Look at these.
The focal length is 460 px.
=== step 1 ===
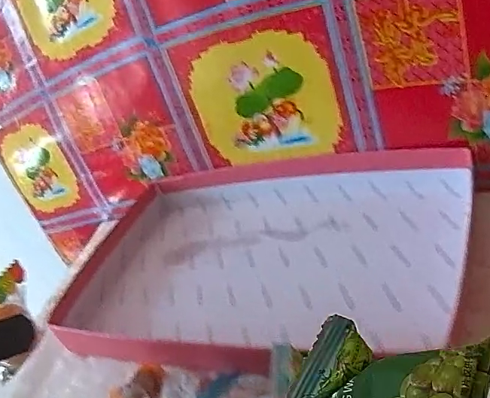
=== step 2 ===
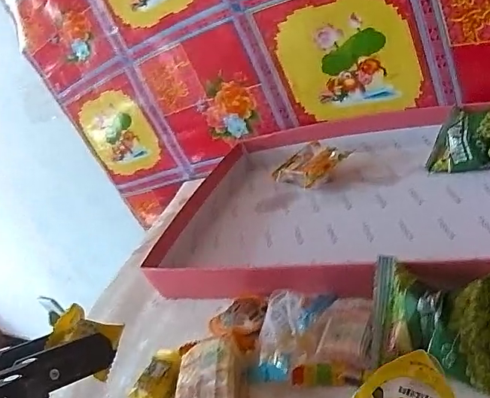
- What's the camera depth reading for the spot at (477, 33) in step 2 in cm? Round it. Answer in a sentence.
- That's 28 centimetres.
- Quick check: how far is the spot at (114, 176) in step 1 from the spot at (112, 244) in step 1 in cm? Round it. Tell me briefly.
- 10 centimetres
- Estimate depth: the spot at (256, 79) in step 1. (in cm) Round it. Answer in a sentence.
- It's 33 centimetres away.
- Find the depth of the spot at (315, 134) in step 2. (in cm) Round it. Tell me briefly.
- 41 centimetres from the camera.
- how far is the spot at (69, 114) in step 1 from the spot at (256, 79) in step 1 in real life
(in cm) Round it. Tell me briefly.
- 20 centimetres or so.
